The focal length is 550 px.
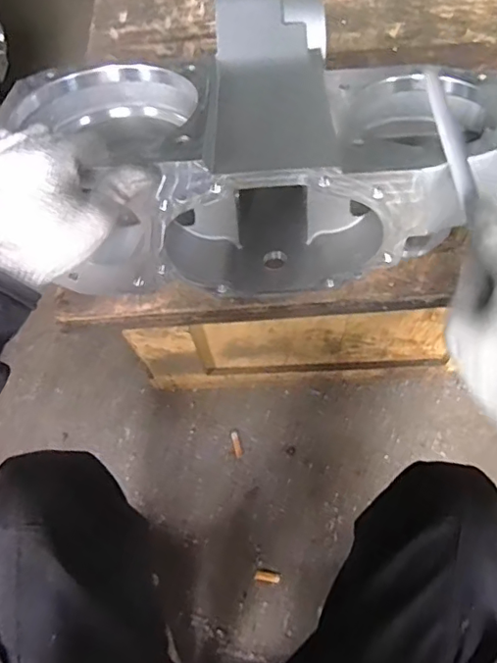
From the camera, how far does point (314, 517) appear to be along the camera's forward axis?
960 millimetres

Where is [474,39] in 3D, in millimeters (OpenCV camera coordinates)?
(301, -388, 689)

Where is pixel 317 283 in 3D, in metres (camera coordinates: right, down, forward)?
(0.064, -0.046, 0.508)

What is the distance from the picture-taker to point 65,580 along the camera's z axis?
53.8 cm

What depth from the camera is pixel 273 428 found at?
1.018 metres

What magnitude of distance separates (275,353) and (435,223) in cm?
52.5

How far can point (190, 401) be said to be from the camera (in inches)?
41.45

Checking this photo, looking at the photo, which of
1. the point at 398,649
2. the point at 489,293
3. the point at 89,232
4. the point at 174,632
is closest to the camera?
the point at 489,293

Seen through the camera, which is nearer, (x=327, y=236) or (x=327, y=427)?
(x=327, y=236)

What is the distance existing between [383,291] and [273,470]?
52.2 centimetres

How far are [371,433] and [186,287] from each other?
56.8 cm

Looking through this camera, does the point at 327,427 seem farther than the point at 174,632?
Yes

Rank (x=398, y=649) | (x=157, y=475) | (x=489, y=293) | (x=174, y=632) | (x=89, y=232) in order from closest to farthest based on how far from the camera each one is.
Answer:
(x=489, y=293) < (x=89, y=232) < (x=398, y=649) < (x=174, y=632) < (x=157, y=475)

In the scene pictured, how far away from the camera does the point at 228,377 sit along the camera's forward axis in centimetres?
101.5

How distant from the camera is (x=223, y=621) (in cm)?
90.8

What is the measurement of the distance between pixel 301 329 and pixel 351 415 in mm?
260

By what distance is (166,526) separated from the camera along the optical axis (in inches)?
38.34

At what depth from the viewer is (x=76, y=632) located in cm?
53.0

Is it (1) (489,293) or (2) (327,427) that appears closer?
(1) (489,293)

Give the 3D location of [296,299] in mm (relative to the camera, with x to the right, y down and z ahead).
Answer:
(50, -35, 569)

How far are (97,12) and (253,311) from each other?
0.511 m

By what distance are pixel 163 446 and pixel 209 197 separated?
0.690 metres

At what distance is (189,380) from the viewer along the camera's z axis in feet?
3.331
